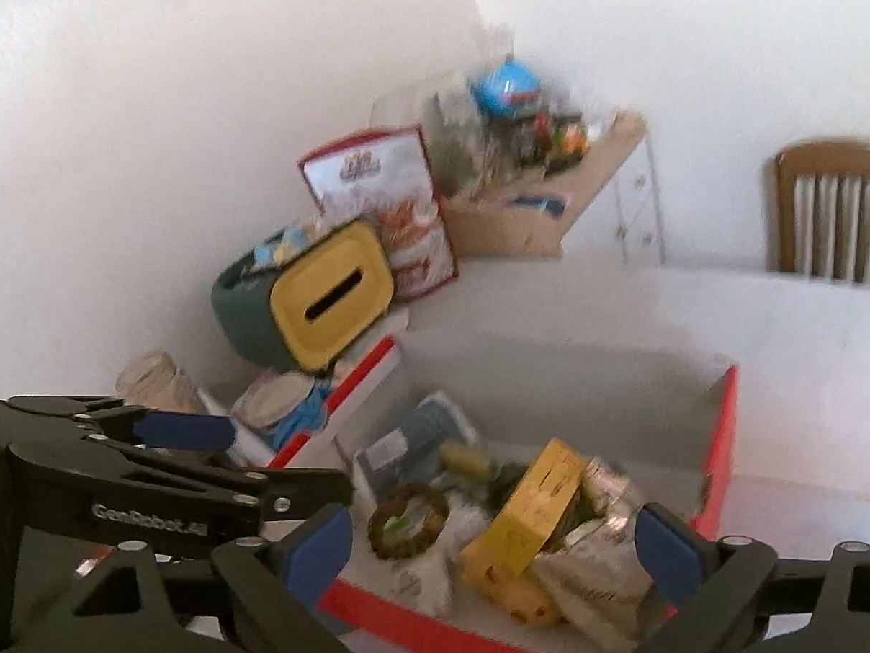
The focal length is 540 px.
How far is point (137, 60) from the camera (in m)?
0.46
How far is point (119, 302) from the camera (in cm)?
52.0
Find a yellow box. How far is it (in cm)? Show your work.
Position in the image: (545, 492)
Endpoints: (477, 582), (578, 453)
Size in pixels = √((578 − 477)² + (582 − 453)²) = 164 px
Physical size ≈ 10.1 cm
Depth = focal length × physical size / size in pixels = 540 × 10.1 / 164 = 33.3 cm
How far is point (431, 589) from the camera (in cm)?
32.9
